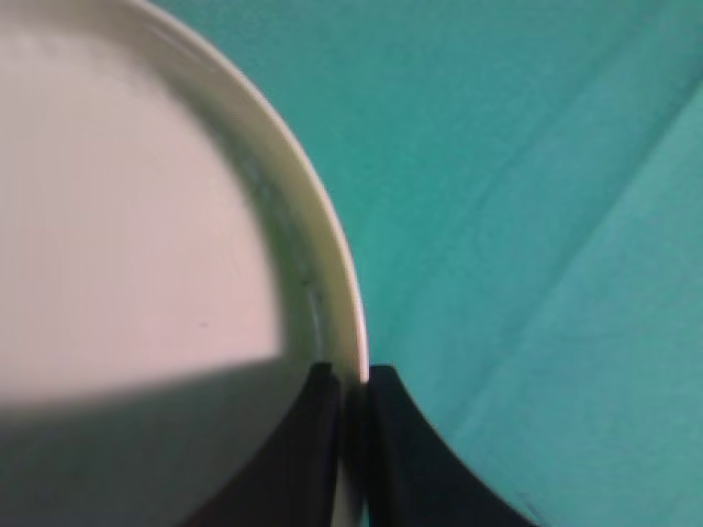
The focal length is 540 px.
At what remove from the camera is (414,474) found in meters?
0.075

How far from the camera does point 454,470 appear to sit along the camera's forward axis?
77 millimetres

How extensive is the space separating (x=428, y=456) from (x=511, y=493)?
9.5cm

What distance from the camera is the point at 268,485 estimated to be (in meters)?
0.072

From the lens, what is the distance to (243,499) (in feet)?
0.225

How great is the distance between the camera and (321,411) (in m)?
0.093

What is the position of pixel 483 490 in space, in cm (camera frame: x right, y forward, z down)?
(1.7, 7.2, 3.3)

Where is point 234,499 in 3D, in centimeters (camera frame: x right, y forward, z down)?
(-1.5, 6.9, 3.2)

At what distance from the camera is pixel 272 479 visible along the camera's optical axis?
0.241 feet

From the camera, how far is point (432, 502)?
0.069m

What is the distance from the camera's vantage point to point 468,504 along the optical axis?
68mm

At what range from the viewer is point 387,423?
0.089 meters

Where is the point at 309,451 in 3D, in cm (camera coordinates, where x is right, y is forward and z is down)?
(-0.7, 8.1, 3.1)
